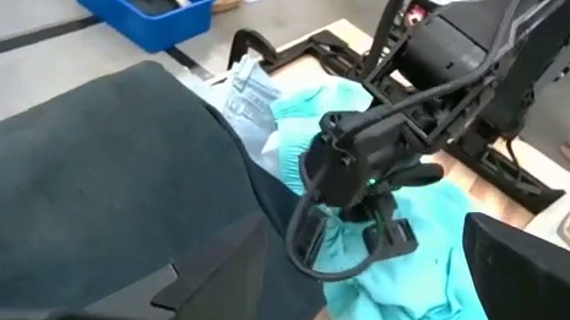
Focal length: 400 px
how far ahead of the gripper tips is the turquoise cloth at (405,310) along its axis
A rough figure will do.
About 29 cm
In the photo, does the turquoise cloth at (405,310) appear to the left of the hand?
No
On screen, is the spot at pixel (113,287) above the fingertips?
No
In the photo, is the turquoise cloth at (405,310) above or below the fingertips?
Below
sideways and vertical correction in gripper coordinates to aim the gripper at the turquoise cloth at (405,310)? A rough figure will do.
Right 8 cm, down 27 cm
